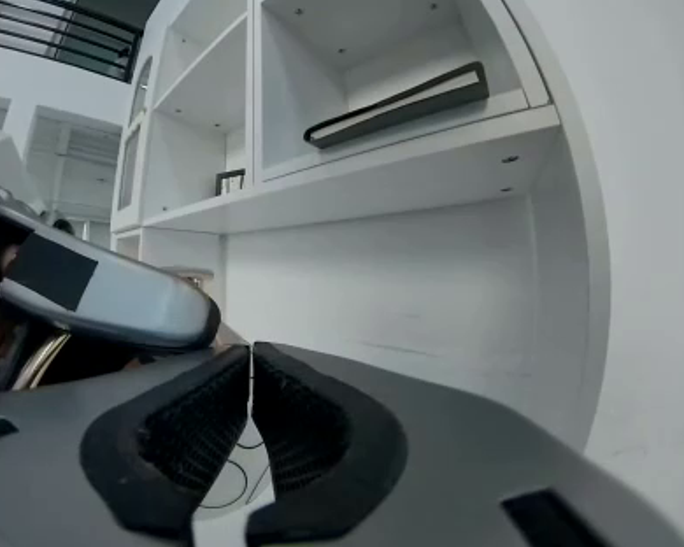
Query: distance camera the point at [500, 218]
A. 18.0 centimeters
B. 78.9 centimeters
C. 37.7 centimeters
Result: C
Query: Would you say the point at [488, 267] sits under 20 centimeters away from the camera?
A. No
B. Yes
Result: A
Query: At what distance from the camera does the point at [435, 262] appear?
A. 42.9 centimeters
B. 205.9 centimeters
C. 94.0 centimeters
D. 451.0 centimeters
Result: A
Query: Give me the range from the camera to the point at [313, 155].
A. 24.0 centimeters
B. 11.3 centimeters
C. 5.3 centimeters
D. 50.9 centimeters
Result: A
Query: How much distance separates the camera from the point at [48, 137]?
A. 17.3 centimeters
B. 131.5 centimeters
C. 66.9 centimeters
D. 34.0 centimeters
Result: B
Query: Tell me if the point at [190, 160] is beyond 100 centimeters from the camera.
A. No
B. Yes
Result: A
